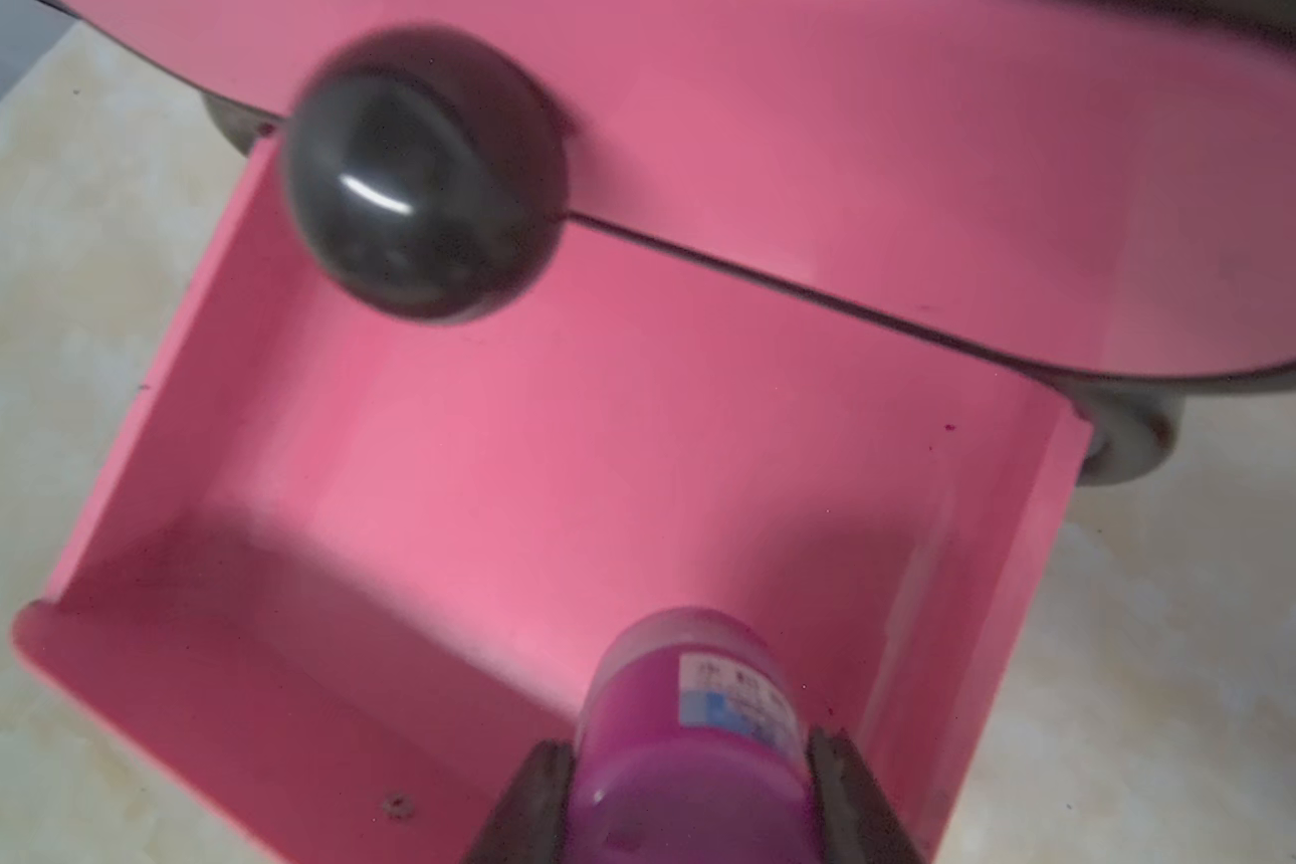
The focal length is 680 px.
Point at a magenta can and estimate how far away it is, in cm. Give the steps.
Pixel: (694, 848)
Endpoints: (576, 769), (808, 769)
Span in the image = 808 − 576 = 232 px
Physical span ≈ 2.6 cm
Depth = focal length × physical span / span in the image = 680 × 2.6 / 232 = 7.6 cm
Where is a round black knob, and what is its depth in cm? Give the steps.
Pixel: (426, 183)
Endpoints: (329, 274), (526, 77)
Span in the image = √((526 − 329)² + (274 − 77)²) = 279 px
Physical span ≈ 2.8 cm
Depth = focal length × physical span / span in the image = 680 × 2.8 / 279 = 6.8 cm
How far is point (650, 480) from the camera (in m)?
0.144
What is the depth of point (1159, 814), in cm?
17.5
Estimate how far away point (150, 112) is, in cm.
31.1
